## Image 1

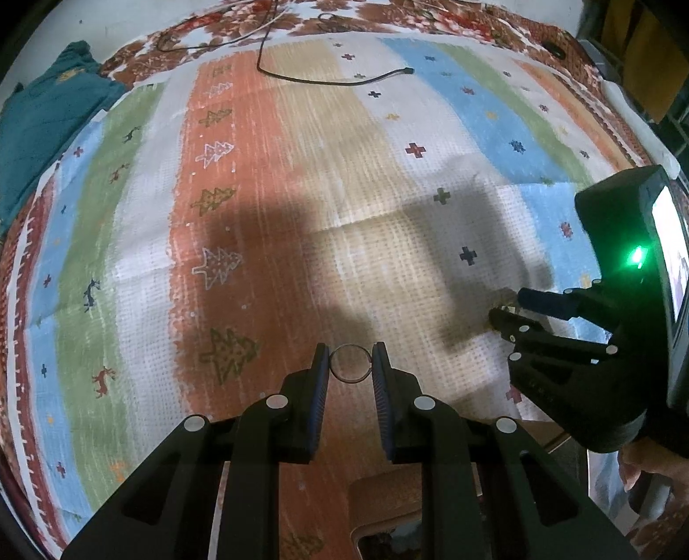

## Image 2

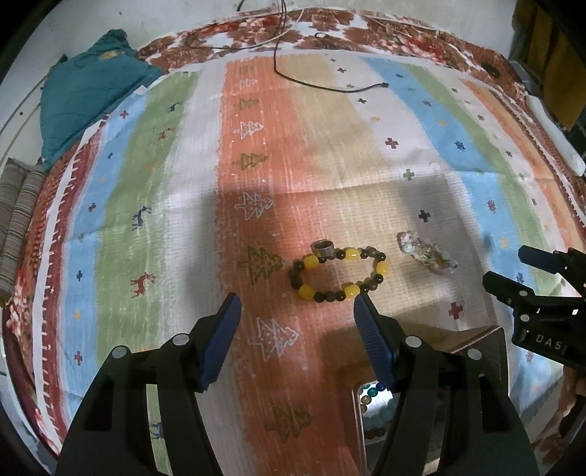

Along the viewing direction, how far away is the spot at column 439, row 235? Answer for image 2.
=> 0.222 m.
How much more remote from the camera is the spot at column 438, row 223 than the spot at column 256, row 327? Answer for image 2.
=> 0.044 m.
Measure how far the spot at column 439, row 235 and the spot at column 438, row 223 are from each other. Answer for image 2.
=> 0.015 m.
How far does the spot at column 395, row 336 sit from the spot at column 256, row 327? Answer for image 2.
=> 0.133 m.
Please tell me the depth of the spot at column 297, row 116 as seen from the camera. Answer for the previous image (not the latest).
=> 0.249 m.
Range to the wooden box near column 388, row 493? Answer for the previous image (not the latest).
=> 0.129 m.
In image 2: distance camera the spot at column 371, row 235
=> 0.224 m.
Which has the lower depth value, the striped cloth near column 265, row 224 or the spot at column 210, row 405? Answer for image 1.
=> The spot at column 210, row 405.
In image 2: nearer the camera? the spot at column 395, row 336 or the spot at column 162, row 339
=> The spot at column 395, row 336.
